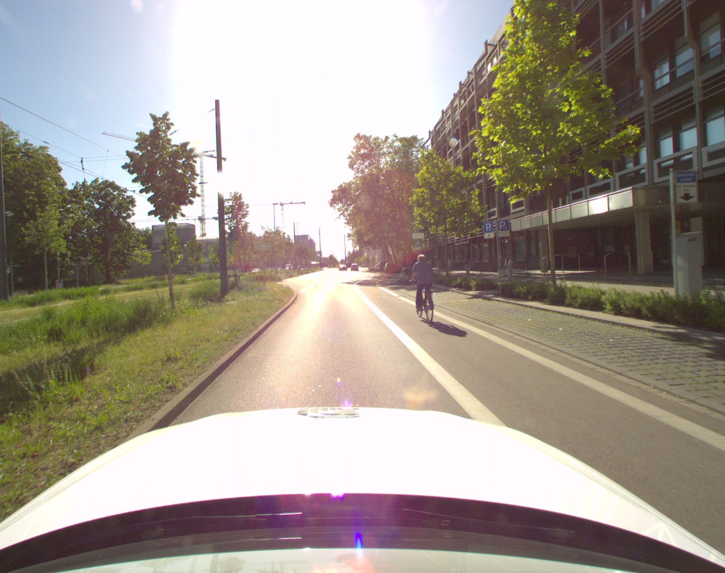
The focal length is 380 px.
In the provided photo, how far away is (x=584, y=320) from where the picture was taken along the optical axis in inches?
370

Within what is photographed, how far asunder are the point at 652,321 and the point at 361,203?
3666cm

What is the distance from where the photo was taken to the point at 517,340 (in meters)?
7.73

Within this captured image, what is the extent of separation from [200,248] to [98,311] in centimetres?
3925

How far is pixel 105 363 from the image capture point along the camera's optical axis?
5548 mm

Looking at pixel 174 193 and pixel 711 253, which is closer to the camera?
pixel 174 193

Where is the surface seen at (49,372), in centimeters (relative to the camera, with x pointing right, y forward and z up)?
(-367, 413, -100)

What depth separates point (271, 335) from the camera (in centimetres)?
839

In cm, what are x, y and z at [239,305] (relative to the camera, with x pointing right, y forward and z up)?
(-414, 1232, -63)

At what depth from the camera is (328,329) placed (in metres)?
9.21

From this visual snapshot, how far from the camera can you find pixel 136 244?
191 ft

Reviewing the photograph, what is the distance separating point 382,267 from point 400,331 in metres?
62.1

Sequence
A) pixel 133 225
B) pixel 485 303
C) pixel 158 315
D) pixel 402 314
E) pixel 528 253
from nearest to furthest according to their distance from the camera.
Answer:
pixel 158 315, pixel 402 314, pixel 485 303, pixel 528 253, pixel 133 225

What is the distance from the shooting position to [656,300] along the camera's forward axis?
8.33 meters

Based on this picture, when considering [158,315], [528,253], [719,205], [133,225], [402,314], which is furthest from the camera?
[133,225]

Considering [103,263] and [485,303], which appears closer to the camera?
[485,303]

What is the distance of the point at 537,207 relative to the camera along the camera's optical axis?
92.3ft

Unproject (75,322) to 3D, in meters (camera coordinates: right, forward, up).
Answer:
(-6.78, 8.32, -0.85)

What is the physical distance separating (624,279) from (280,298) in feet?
46.5

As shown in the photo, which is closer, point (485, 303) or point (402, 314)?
point (402, 314)

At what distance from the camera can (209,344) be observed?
6.85m

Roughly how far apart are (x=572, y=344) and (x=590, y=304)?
172 inches

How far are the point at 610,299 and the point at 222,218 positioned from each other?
15.9 meters
